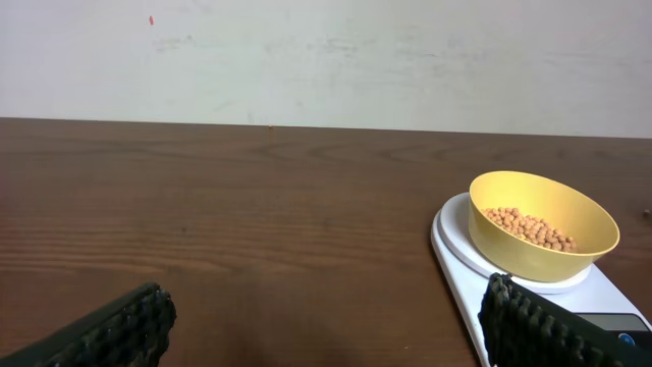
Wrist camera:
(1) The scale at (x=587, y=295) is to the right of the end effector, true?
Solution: yep
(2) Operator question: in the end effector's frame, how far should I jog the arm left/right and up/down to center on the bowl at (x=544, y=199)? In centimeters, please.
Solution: right by 22.0 centimetres, then down by 8.9 centimetres
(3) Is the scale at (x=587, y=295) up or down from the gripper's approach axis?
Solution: down
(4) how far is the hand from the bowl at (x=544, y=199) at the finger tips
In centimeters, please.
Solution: 32.6 centimetres
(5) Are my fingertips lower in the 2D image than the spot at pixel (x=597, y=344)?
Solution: nope
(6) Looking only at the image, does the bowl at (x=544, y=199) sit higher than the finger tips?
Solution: yep
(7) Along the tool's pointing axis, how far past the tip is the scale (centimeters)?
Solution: 14.6 centimetres
